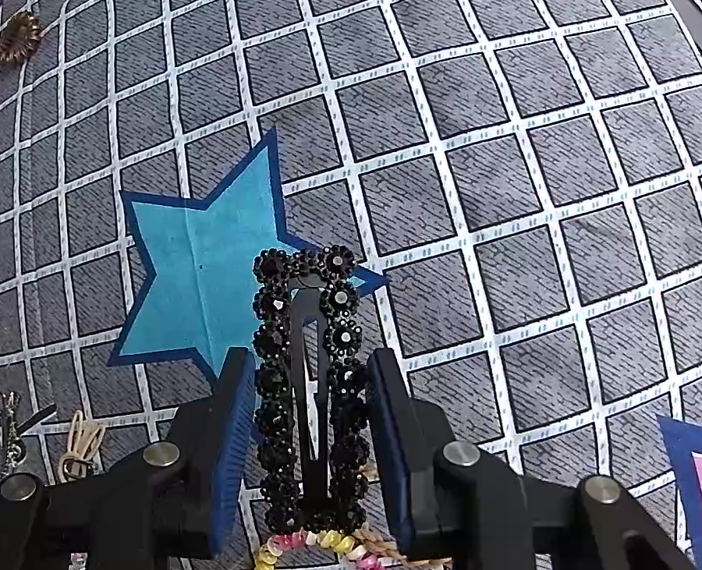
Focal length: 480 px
* **the spot at pixel x=515, y=249 depth beyond the spot at pixel x=485, y=482:** 12.6 cm
* **the blue star at pixel x=204, y=274 range from camera:** 21.7 cm
* **farther from viewpoint the spot at pixel x=444, y=0 vs the spot at pixel x=230, y=379:** the spot at pixel x=444, y=0
* **the spot at pixel x=534, y=255 camera depth:** 19.6 cm
* **the spot at pixel x=417, y=369 depth:** 19.9 cm
* **estimated depth of the spot at pixel x=472, y=181:** 20.2 cm
